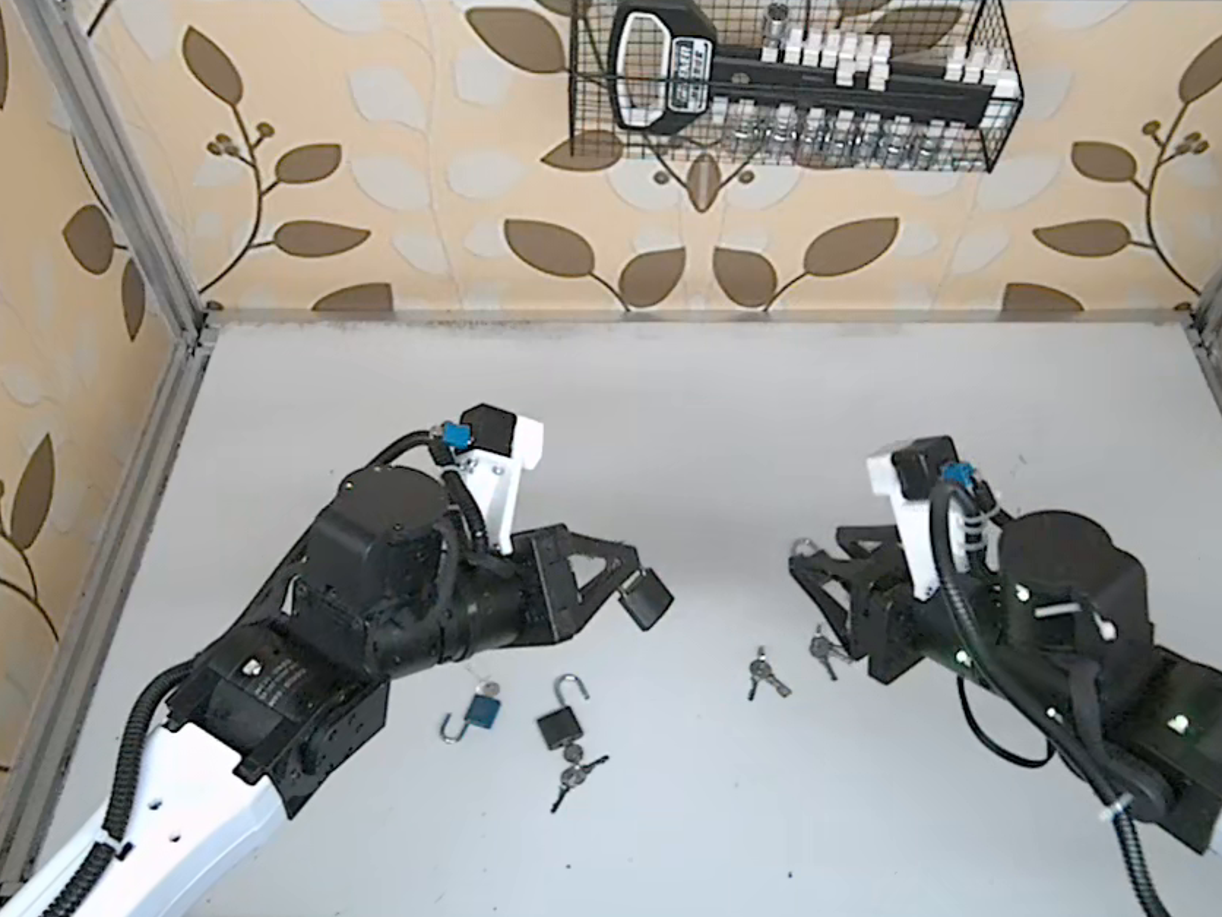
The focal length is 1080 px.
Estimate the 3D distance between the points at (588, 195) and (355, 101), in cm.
25.2
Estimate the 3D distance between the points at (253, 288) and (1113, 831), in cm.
104.5
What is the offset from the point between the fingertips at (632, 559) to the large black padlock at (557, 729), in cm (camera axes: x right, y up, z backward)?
-6.4, -17.0, -21.0
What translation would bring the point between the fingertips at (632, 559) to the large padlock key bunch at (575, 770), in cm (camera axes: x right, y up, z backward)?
-4.8, -19.8, -18.6
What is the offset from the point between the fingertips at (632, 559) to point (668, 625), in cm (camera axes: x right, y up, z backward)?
2.4, -4.3, 0.2
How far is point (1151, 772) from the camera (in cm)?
53.6
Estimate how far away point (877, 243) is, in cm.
119.1
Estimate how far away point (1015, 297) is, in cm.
124.5
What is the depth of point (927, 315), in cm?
125.6
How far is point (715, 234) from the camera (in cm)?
119.1
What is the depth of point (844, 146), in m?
0.900
